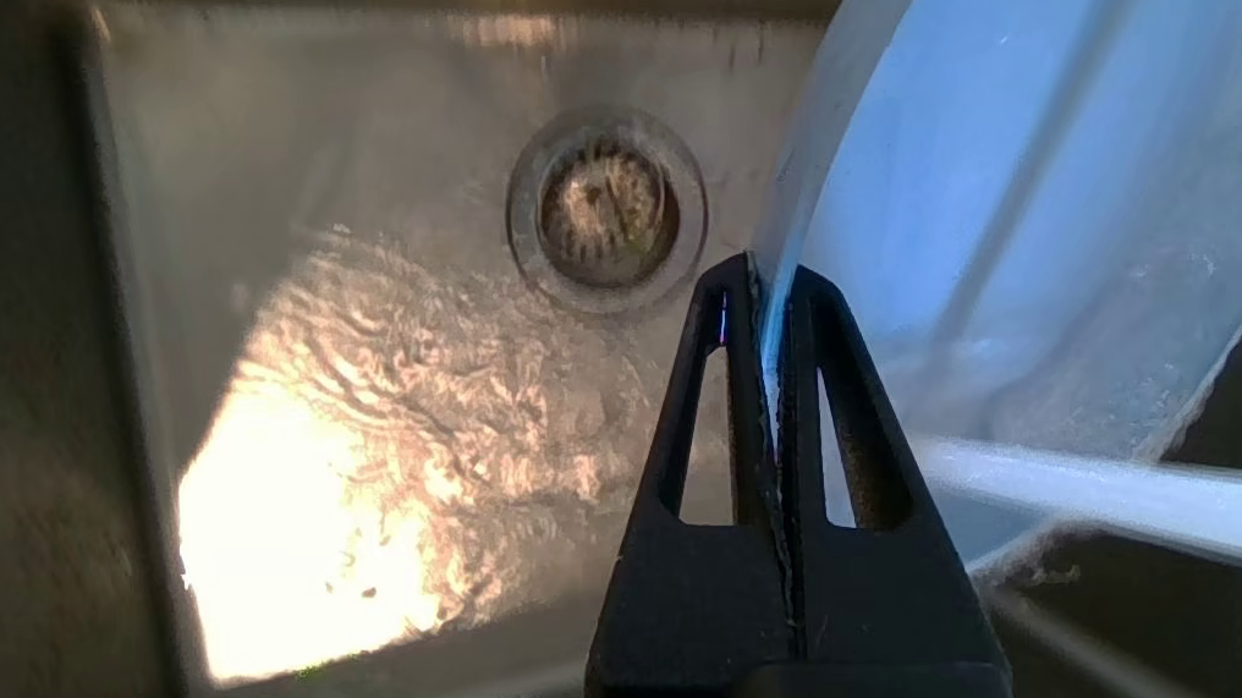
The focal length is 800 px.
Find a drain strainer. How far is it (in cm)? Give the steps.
Position in the image: (605, 215)
Edges: (606, 108), (606, 312)
Size in the image = 312 - 108 = 204 px
True size ≈ 11.5 cm
Distance from the camera = focal length * true size / size in the image = 800 * 11.5 / 204 = 45.1 cm
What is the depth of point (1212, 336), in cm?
20.2
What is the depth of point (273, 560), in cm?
40.1
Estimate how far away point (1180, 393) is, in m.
0.201
